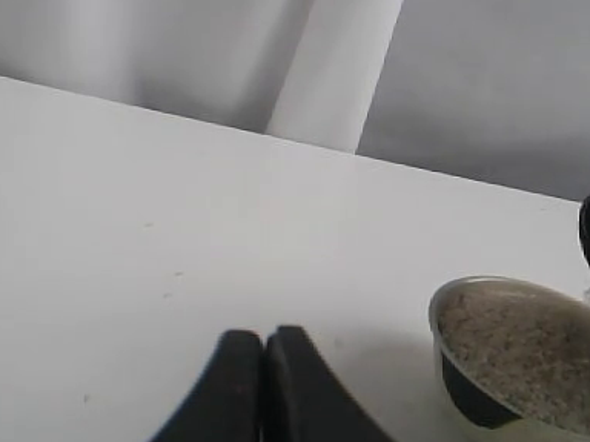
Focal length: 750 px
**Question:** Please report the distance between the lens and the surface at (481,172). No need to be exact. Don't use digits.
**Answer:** seventy-five centimetres

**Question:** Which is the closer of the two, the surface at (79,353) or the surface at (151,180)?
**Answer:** the surface at (79,353)

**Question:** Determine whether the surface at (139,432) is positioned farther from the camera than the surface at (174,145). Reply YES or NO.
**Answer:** NO

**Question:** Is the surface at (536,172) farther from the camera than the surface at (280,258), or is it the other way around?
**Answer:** the surface at (536,172)

